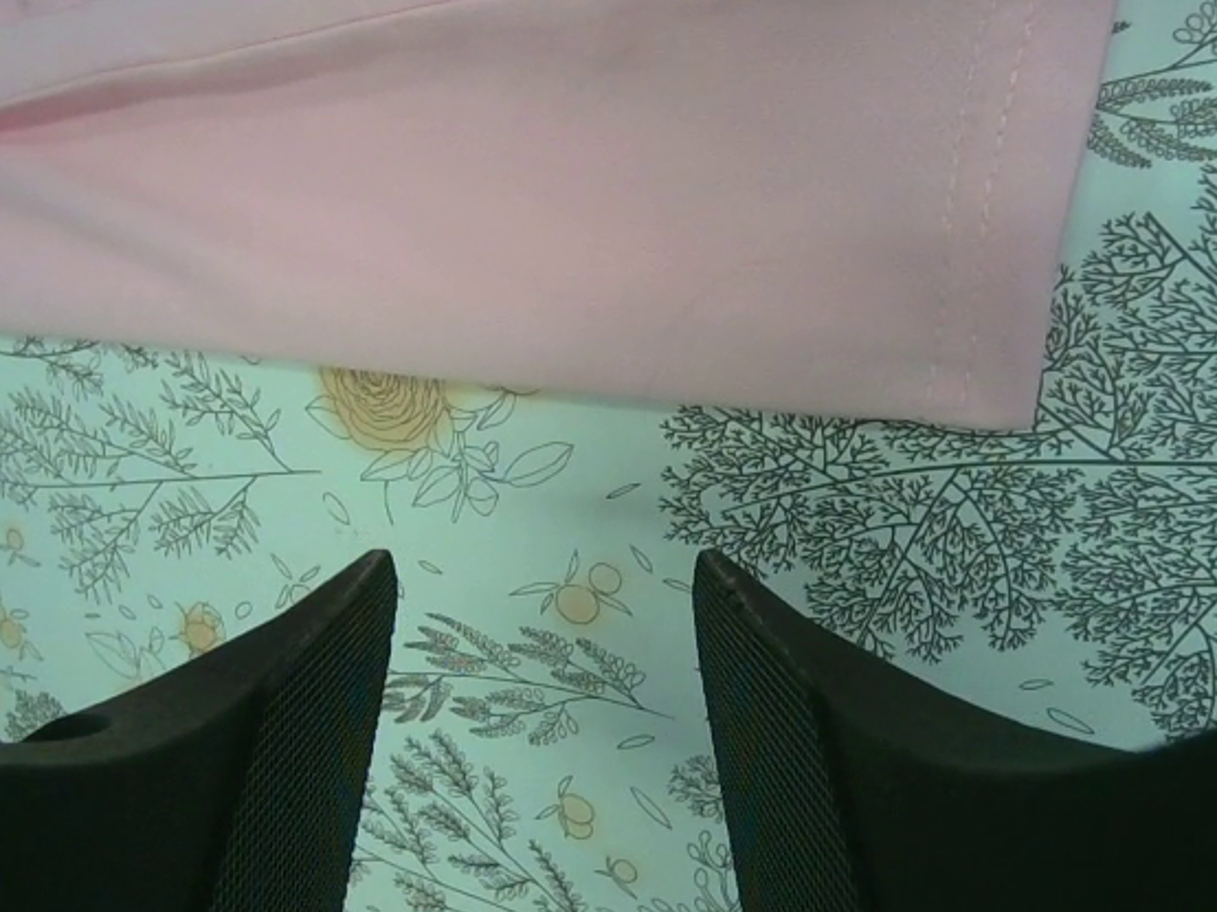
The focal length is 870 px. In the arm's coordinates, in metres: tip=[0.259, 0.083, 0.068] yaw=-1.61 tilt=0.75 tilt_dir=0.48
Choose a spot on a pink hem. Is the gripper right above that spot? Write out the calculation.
Pink hem: pixel (506, 229)
Spot straight below the gripper: (650, 488)
Offset right in the image ≈ -0.036 m
Offset up in the image ≈ 0.058 m
Image right, in the arm's axes = (cos(yaw), sin(yaw)) = (cos(-1.61), sin(-1.61)) = (-0.039, -0.999)
Image up, in the arm's axes = (-sin(yaw), cos(yaw)) = (0.999, -0.039)
Move = offset right × image right + offset up × image up = -0.036 × (-0.039, -0.999) + 0.058 × (0.999, -0.039) = (0.059, 0.034) m
Target = tip + move = (0.259, 0.083) + (0.059, 0.034) = (0.318, 0.117) m
Length of the move = √(0.059² + 0.034²) = 0.068 m
Lined up (within 0.02 m)? 0.068 ≥ 0.02, so no
